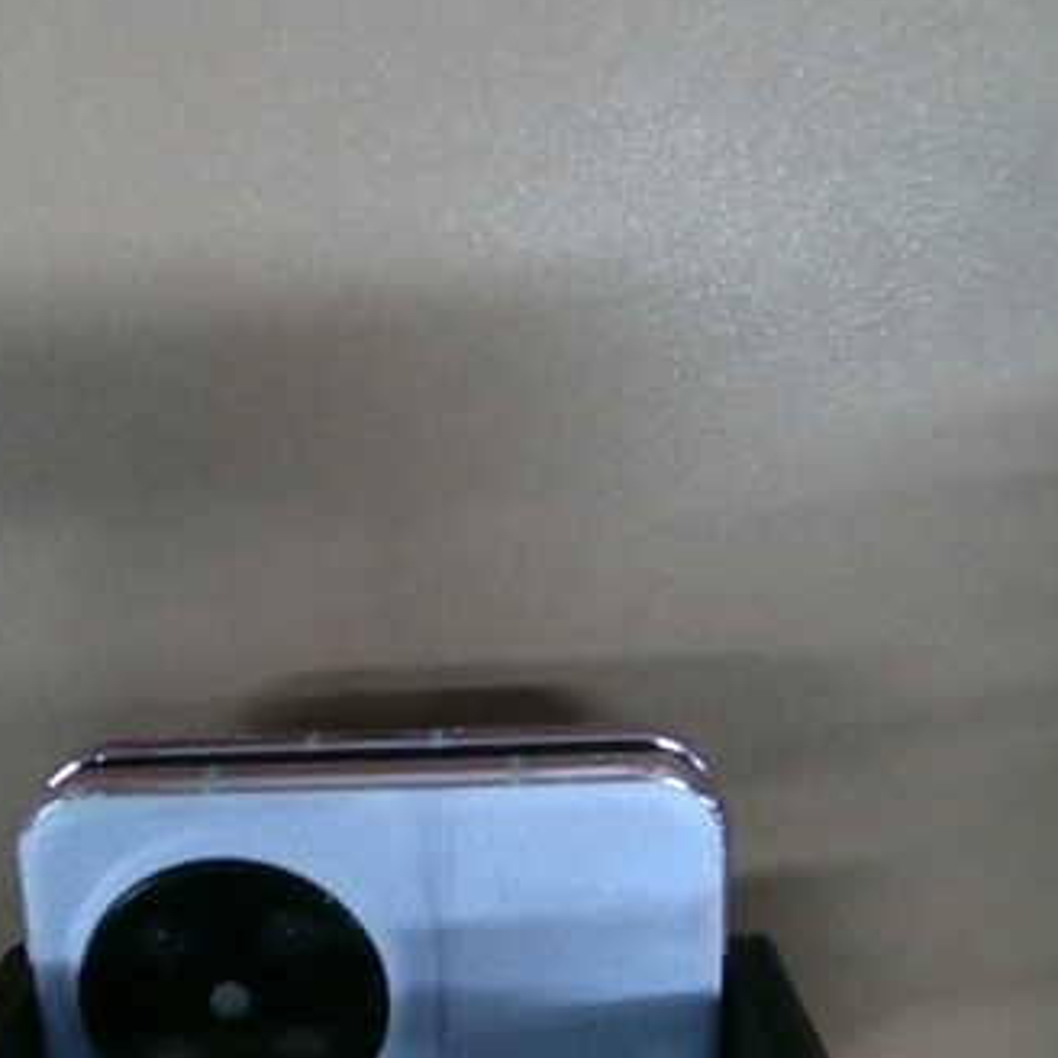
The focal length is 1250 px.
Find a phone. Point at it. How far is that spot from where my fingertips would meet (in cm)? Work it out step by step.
Where the fingertips would meet: at (393, 975), depth ≈ 16.4 cm
Phone: at (375, 985), depth ≈ 13.3 cm
Forward = object depth - fingertip depth = 13.3 - 16.4 = -3.1 cm
Right of the fingertips ≈ 0.0 cm
Down from the fingertips ≈ -1.0 cm
Distance = √(forward² + right² + down²) = √((-3.1)² + 0.0² + (-1.0)²) = 3.3 cm
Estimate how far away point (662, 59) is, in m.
0.149
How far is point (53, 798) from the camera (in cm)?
13.2
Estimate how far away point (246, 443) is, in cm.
15.5
